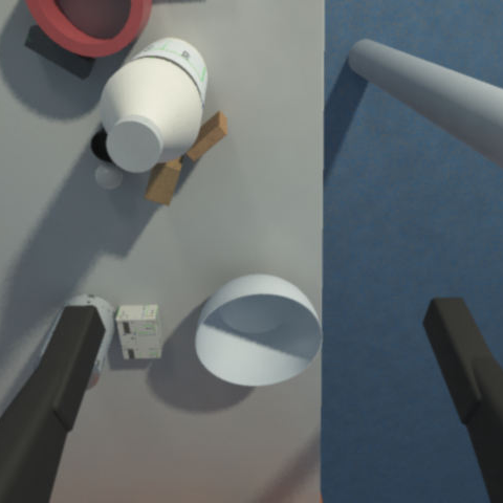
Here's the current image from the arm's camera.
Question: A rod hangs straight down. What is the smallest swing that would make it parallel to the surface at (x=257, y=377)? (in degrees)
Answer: 3

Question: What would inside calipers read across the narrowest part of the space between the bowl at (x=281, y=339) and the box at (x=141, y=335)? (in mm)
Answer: 61

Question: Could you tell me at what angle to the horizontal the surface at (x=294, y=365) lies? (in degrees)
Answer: 86

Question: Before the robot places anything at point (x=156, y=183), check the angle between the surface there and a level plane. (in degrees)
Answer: 0

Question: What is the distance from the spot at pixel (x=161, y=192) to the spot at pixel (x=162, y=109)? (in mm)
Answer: 167

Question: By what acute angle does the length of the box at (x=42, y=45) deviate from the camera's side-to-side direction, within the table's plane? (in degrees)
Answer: 33

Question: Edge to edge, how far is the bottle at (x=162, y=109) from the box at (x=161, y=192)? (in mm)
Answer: 33

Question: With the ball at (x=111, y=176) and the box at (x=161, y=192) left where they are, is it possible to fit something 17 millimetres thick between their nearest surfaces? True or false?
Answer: true

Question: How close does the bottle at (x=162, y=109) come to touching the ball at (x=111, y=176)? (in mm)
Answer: 79

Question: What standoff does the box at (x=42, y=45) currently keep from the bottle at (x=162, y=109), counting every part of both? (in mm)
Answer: 40

